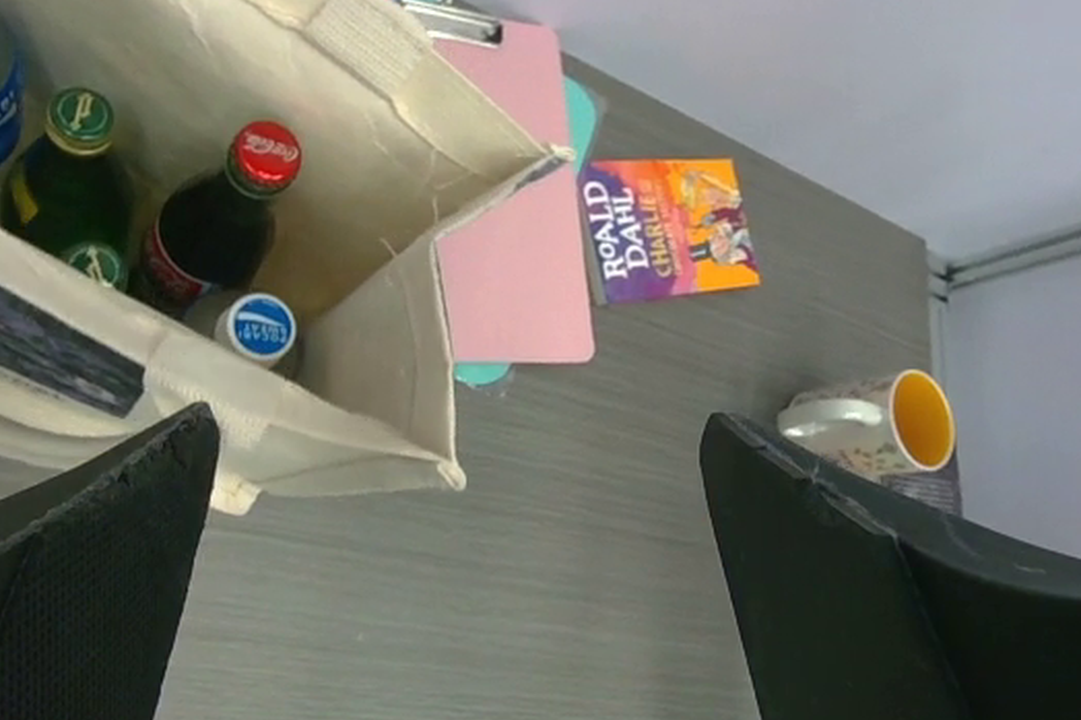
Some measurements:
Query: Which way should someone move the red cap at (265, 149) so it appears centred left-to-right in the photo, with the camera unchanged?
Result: right
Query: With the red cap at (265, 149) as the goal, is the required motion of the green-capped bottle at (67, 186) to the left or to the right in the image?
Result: right
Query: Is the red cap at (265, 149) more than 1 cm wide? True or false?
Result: true
